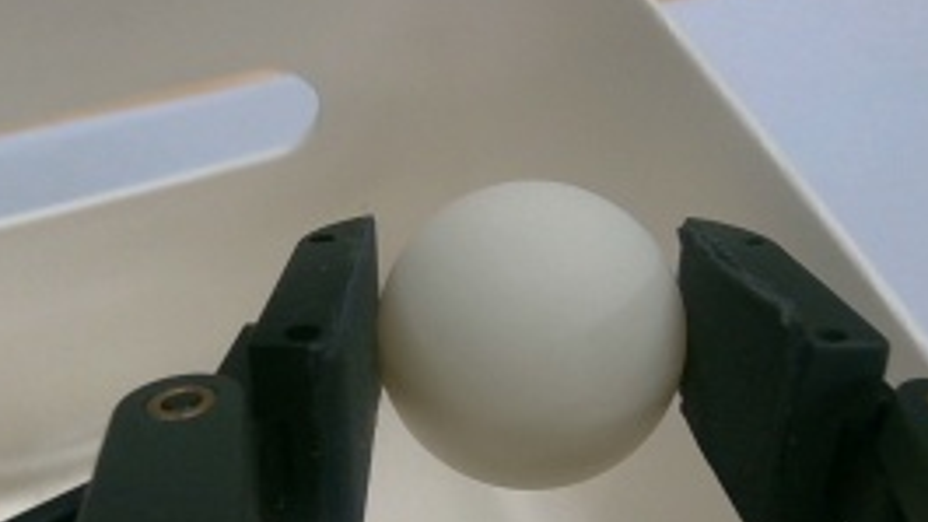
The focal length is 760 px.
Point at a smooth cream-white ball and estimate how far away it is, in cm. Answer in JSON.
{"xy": [534, 334], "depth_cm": 10.2}
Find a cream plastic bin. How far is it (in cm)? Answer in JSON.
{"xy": [719, 120], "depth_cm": 11.4}
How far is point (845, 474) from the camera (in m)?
0.084
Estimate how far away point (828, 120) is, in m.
0.321
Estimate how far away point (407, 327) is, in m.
0.106
